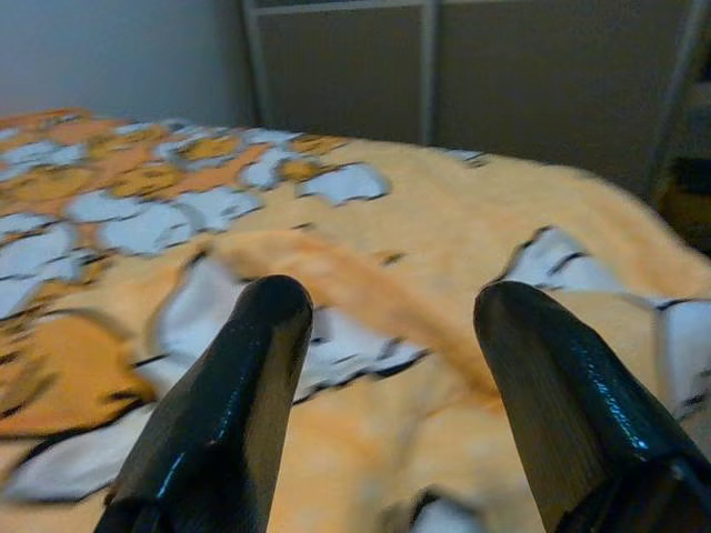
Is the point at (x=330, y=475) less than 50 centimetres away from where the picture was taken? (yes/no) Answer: yes
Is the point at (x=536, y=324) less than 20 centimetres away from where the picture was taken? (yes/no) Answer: yes
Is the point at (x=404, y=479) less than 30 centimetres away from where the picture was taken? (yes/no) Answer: yes
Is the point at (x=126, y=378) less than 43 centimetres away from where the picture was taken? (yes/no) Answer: yes
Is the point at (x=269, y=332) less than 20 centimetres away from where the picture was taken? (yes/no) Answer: yes
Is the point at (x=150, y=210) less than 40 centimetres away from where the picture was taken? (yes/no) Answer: no
